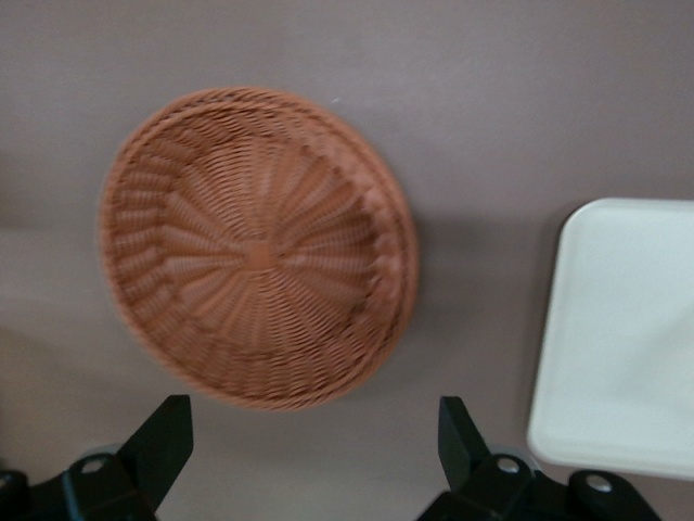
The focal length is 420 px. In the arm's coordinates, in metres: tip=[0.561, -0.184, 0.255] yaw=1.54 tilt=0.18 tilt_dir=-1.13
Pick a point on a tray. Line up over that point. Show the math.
Tray: at (624, 338)
Spot straight below the gripper: (375, 262)
Error right in the image ≈ 0.230 m
Error up in the image ≈ -0.071 m
Image right, in the arm's axes = (cos(yaw), sin(yaw)) = (cos(1.54), sin(1.54)) = (0.031, 1.000)
Image up, in the arm's axes = (-sin(yaw), cos(yaw)) = (-1.000, 0.031)
Move = error right * image right + error up * image up = 0.230 * (0.031, 1.000) + (-0.071) * (-1.000, 0.031) = (0.078, 0.228) m
New position = tip + move = (0.561, -0.184) + (0.078, 0.228) = (0.639, 0.044) m
Length of the move = sqrt(0.078^2 + 0.228^2) = 0.241 m
Lined up before the move (within 0.02 m)? 0.241 >= 0.02, so no
